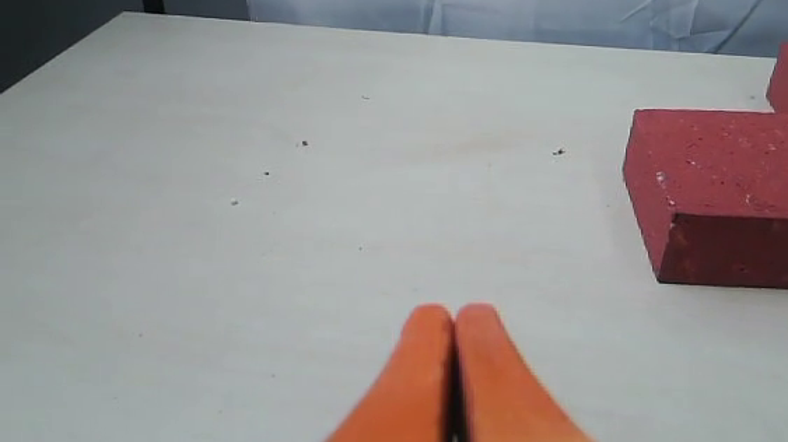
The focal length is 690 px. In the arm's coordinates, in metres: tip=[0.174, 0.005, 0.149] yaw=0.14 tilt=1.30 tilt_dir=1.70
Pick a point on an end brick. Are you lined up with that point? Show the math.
End brick: pixel (769, 195)
Where the gripper would land, going straight down: below the picture
Gap right in the picture ≈ 0.183 m
Gap up in the picture ≈ 0.221 m
Picture right, in the arm's axes = (cos(yaw), sin(yaw)) = (cos(0.14), sin(0.14)) = (0.990, 0.140)
Picture up, in the arm's axes = (-sin(yaw), cos(yaw)) = (-0.140, 0.990)
Move = gap right · picture right + gap up · picture up = 0.183 · (0.990, 0.140) + 0.221 · (-0.140, 0.990) = (0.150, 0.244) m
New position = tip + move = (0.174, 0.005) + (0.150, 0.244) = (0.324, 0.249) m
Distance to move = √(0.150² + 0.244²) = 0.286 m
Lined up (within 0.02 m)? 0.286 ≥ 0.02, so no
